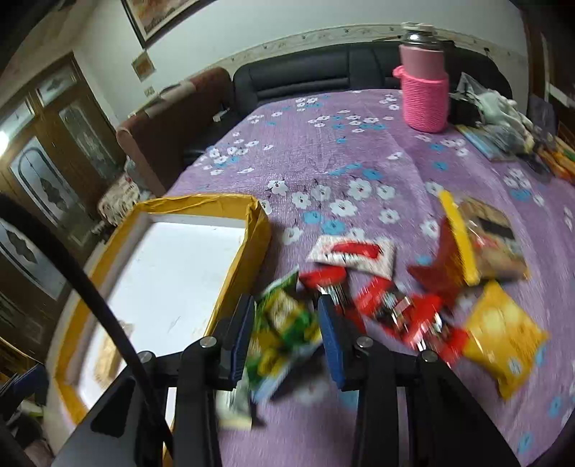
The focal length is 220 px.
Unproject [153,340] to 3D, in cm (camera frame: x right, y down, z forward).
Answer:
(-13.6, 10.0, 18.2)

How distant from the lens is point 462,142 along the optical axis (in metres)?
0.225

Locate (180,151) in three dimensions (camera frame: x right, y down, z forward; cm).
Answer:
(-64.4, -56.0, 117.0)

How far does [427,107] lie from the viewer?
0.233 m

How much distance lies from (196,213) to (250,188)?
8.0cm

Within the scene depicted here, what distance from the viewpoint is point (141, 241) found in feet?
0.935

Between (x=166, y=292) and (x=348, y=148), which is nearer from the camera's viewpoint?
(x=166, y=292)

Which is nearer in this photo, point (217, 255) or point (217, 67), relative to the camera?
point (217, 255)

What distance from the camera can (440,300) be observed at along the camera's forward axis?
0.379ft

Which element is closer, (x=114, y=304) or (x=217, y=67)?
(x=114, y=304)

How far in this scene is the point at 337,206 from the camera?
8.82 inches

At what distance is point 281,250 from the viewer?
21.3cm

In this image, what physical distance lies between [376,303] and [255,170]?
0.254m

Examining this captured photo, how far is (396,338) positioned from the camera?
0.437 feet

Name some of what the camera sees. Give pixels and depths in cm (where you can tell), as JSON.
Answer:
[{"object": "knitted sleeve", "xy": [426, 86], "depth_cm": 20.4}, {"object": "yellow bag", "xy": [503, 337]}, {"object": "tray", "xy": [257, 233], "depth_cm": 19.2}]

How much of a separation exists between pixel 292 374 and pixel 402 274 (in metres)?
0.116

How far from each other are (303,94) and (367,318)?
1.340 metres

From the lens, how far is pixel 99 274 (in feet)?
0.738
